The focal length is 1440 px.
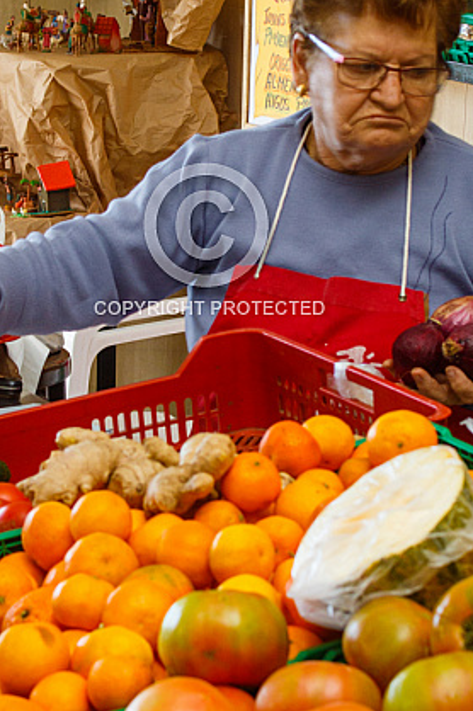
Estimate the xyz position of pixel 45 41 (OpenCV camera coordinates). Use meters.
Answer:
(-0.67, -1.10, 4.99)

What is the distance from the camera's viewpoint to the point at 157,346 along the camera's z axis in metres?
4.87

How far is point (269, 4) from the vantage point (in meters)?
3.96

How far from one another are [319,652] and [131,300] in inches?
51.6

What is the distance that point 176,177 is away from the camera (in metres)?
2.30

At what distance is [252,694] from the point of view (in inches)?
45.6

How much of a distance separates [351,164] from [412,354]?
0.37 metres

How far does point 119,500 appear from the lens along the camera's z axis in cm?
145

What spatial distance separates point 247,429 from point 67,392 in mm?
1202

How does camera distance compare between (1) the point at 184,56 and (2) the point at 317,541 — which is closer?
(2) the point at 317,541

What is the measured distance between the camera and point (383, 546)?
3.80 feet

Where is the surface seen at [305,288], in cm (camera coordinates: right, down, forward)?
(11, -11, 225)

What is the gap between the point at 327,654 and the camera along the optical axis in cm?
118

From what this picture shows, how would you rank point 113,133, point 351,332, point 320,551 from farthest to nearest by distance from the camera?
point 113,133 > point 351,332 > point 320,551

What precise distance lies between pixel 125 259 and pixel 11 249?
20 centimetres

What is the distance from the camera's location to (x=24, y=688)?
1.22m

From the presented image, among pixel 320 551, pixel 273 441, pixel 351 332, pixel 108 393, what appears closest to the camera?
pixel 320 551

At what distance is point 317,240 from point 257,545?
1.00 metres

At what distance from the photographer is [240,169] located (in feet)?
7.53

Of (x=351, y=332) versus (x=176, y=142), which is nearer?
(x=351, y=332)

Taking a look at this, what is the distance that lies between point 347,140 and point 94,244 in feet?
1.46

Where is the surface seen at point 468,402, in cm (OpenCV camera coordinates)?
(33, 7, 206)

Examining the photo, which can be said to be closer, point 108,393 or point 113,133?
point 108,393
